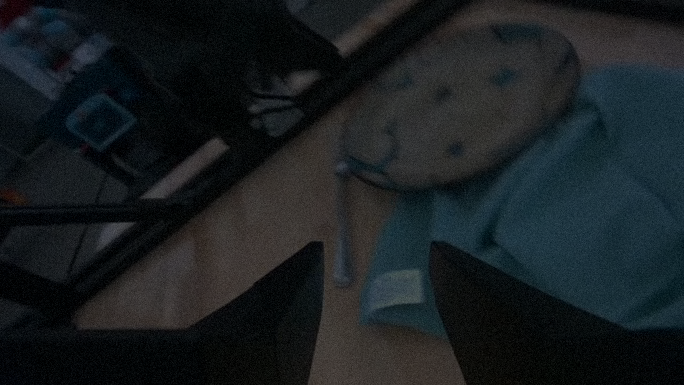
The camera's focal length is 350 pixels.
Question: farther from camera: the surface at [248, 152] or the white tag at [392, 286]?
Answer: The surface at [248, 152] is further away.

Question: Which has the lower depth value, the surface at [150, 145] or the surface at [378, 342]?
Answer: Looks like the surface at [378, 342].

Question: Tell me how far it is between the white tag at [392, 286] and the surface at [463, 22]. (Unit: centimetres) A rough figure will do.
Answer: 36 cm or so.

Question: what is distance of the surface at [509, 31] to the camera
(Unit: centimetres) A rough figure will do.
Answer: Roughly 34 cm from the viewpoint.

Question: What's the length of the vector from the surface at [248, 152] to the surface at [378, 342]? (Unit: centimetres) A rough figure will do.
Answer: About 32 cm apart.

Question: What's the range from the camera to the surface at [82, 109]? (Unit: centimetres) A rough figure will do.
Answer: Its depth is about 196 cm.

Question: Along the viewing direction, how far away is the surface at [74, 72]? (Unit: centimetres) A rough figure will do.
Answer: Roughly 191 cm.

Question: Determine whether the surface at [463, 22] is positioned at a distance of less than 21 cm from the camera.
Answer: no

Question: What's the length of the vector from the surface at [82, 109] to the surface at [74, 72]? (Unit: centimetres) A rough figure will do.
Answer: About 20 cm.

